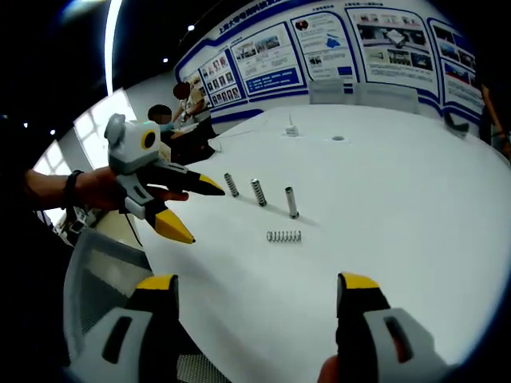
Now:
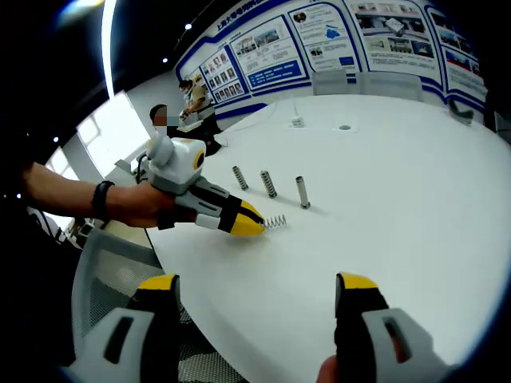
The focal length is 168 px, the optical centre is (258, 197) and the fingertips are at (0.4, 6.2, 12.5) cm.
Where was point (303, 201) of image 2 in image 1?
[292, 211]
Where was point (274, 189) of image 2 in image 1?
[264, 198]
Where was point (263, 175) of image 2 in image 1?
[253, 184]
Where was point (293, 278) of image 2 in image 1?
[282, 285]
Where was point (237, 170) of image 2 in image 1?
[229, 177]
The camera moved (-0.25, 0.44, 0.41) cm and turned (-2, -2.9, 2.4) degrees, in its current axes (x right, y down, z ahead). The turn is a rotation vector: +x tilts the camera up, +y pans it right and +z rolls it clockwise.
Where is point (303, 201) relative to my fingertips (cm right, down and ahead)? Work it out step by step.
In image 1: (292, 211)
Lens distortion: small
Corrected for the turn = (292, 211) rotated by (2, 2.9, -2.4) degrees = (301, 204)
Parallax in y = 204 - 201 = 3 px, too small to triangulate
Depth ~ 26.2 cm
Right of the camera ~ 7.3 cm
Down from the camera ~ 0.6 cm
From the fingertips = (right, down, depth) - fingertips = (7.3, 0.6, 26.2) - (0.4, 6.2, 12.5) = (6.9, -5.6, 13.7) cm
Is that point where the fingertips would close? no
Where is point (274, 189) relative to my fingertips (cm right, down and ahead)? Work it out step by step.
In image 1: (264, 198)
Lens distortion: small
Corrected for the turn = (264, 198) rotated by (2, 2.9, -2.4) degrees = (272, 192)
Parallax in y = 192 - 189 = 3 px, too small to triangulate
Depth ~ 31.4 cm
Right of the camera = (x - centre x) * depth / focal length = (274 - 258) * 31.4 / 168 = 3.0 cm
Down from the camera = (y - centre y) * depth / focal length = (189 - 197) * 31.4 / 168 = -1.5 cm
From the fingertips = (right, down, depth) - fingertips = (3.0, -1.5, 31.4) - (0.4, 6.2, 12.5) = (2.6, -7.7, 18.9) cm
Is that point where the fingertips would close? no
